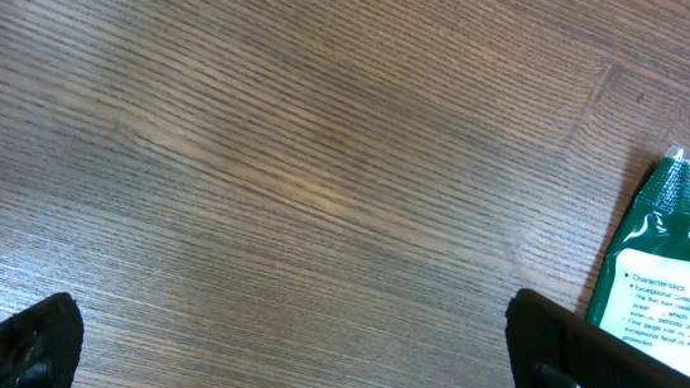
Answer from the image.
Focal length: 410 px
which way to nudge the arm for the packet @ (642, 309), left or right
right
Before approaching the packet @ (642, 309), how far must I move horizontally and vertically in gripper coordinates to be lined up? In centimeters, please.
right 15.6 / down 6.4
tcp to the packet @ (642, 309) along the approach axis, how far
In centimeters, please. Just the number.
6.6
